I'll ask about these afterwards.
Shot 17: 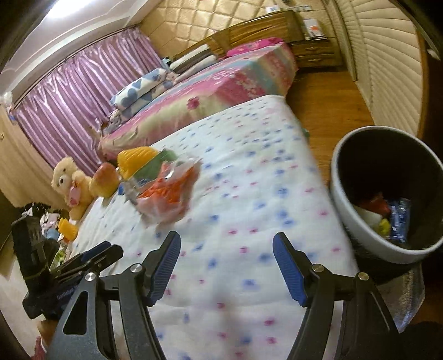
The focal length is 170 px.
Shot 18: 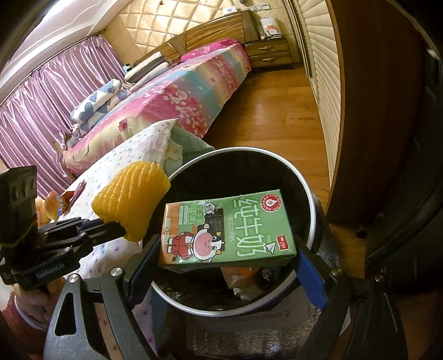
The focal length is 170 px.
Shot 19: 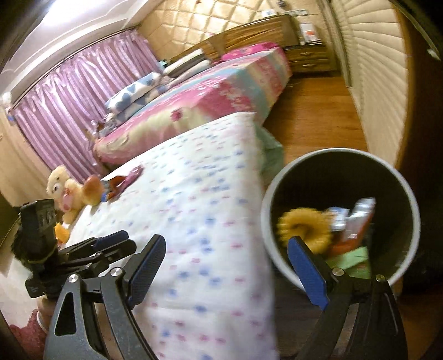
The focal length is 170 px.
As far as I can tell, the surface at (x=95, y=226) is 32.6 cm from the camera.
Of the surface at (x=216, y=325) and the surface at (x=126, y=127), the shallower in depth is the surface at (x=216, y=325).
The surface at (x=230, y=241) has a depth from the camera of 16.4 cm.
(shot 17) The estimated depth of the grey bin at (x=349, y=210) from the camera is 13.0 cm.
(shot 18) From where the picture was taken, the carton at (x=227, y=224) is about 10.2 cm away.
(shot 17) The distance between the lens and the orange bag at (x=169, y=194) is 20.4 cm.
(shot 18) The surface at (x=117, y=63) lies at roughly 205.3 cm from the camera.
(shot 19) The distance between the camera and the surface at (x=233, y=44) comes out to 170.3 cm.
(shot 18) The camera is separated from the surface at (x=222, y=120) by 118.1 cm.
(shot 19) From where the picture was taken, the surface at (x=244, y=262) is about 14.7 cm away.
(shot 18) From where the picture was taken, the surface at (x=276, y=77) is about 139.1 cm away.
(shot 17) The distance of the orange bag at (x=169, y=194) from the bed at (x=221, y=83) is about 62.5 cm.
